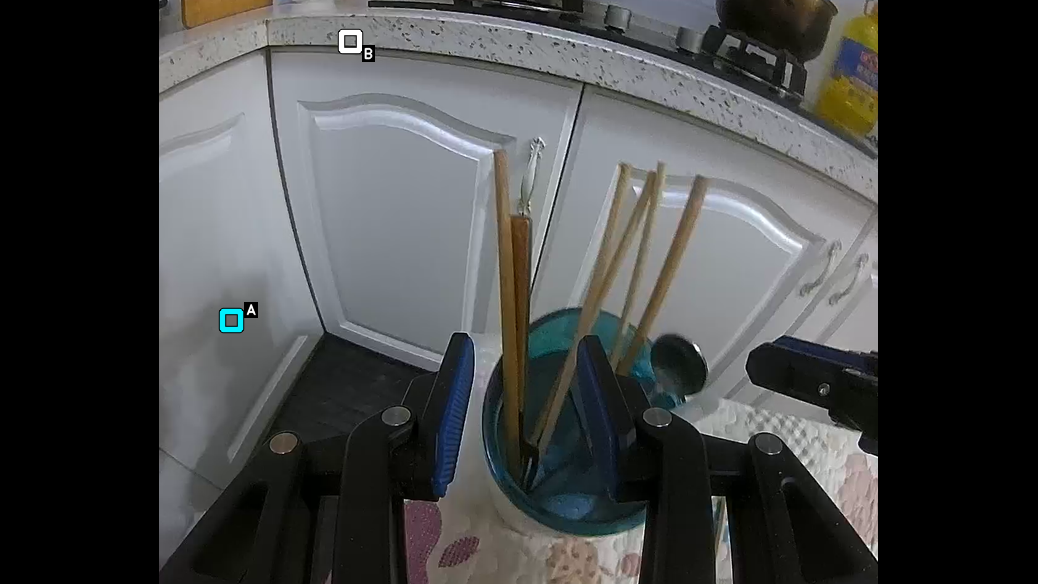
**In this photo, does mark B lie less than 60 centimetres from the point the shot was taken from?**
Yes.

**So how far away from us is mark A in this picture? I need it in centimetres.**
49.6 centimetres.

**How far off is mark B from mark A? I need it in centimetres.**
46.7 centimetres.

